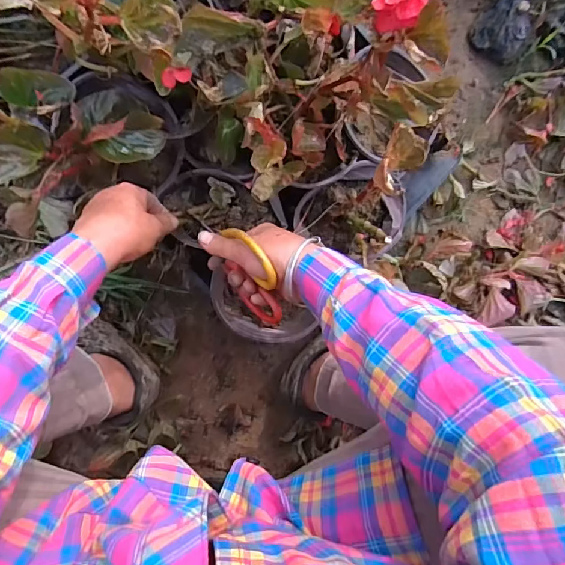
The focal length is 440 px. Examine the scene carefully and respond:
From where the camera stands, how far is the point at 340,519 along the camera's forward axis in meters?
0.342

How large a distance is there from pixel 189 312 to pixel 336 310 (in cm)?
36.6

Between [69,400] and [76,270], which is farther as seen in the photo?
[69,400]

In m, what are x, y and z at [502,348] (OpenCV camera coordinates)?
(0.136, 0.041, 0.272)

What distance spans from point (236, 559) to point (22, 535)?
18.3 cm

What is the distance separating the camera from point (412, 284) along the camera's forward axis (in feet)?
2.306

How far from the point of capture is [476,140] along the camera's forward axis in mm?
698

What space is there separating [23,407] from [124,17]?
27.6 cm

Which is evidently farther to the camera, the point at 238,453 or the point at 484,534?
the point at 238,453

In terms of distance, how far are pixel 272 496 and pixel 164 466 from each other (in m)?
0.094

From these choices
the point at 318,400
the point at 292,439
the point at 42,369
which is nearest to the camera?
the point at 42,369

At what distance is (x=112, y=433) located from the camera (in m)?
0.586

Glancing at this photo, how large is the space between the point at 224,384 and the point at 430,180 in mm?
435

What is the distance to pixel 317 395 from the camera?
1.896 feet

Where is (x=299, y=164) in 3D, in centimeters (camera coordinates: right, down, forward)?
(1.7, -11.9, 43.7)

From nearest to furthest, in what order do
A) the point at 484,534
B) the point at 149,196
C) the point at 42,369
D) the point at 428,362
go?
the point at 484,534, the point at 428,362, the point at 42,369, the point at 149,196

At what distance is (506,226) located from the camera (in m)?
0.709

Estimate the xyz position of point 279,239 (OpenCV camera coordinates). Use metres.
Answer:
(-0.003, -0.038, 0.387)

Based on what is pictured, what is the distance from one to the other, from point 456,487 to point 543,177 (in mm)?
648

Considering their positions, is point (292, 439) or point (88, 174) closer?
point (88, 174)

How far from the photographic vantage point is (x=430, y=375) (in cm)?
25.5

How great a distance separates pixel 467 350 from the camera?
10.26 inches

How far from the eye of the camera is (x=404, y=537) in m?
0.309
